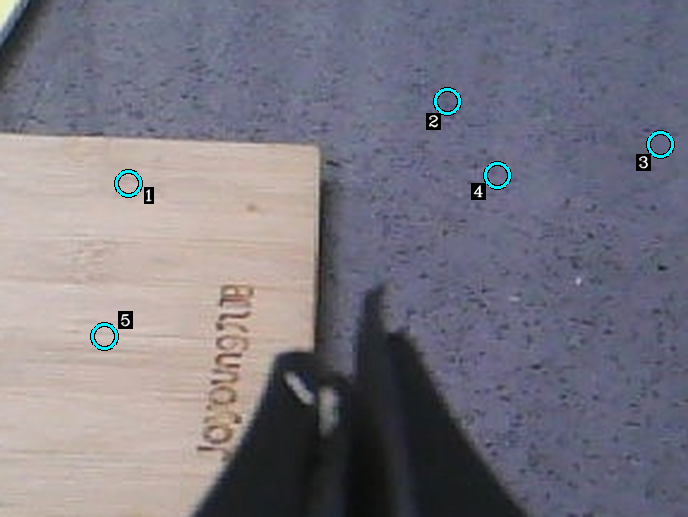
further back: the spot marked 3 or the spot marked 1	The spot marked 3
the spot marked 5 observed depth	34.2 cm
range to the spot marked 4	45.4 cm
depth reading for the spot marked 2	49.9 cm
